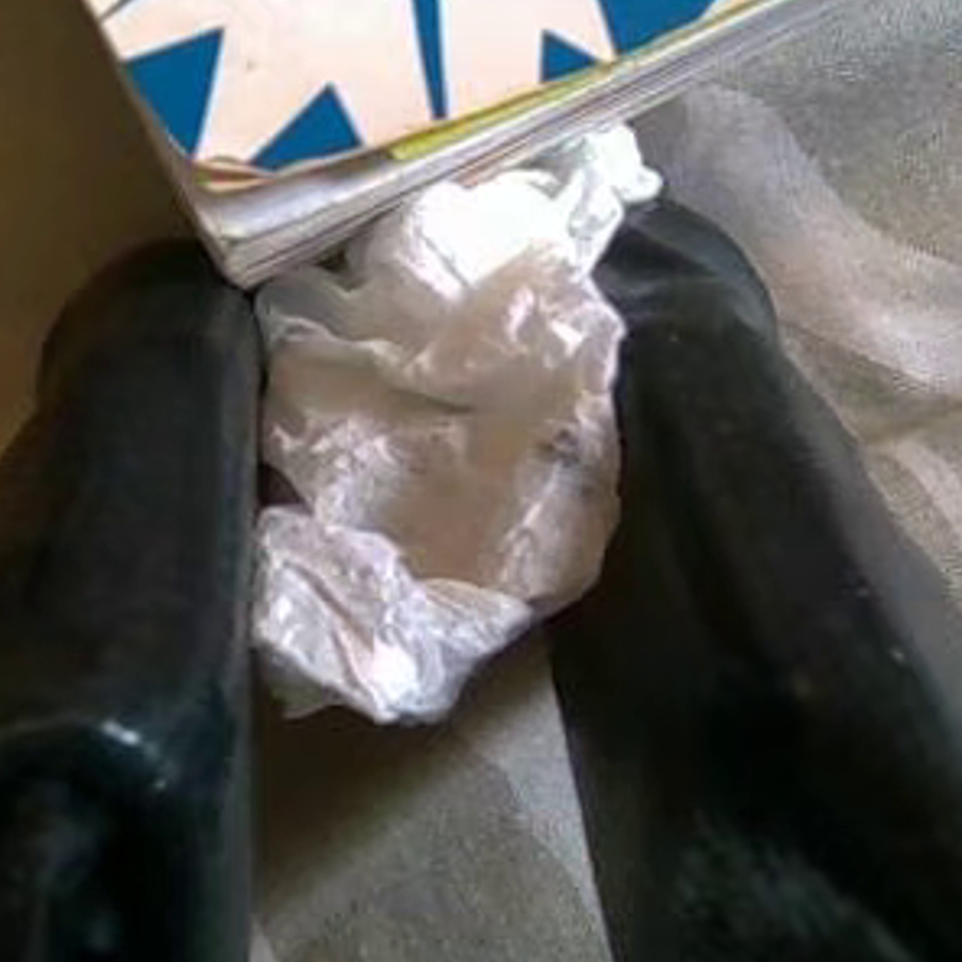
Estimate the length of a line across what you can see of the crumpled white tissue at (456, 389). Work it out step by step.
Physical span ≈ 3.1 cm
Endpoints: (450, 711), (461, 188)
Apparent span = √((461 − 450)² + (711 − 188)²) = 523 px
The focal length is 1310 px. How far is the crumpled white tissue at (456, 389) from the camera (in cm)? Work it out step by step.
Distance = focal length × physical span / apparent span = 1310 × 3.1 / 523 = 7.8 cm
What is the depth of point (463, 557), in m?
0.075
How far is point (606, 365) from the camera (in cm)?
7.4
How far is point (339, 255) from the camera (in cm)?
7.9
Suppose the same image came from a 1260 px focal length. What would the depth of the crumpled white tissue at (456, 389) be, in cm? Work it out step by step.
Distance = focal length × physical span / apparent span = 1260 × 3.1 / 523 = 7.5 cm
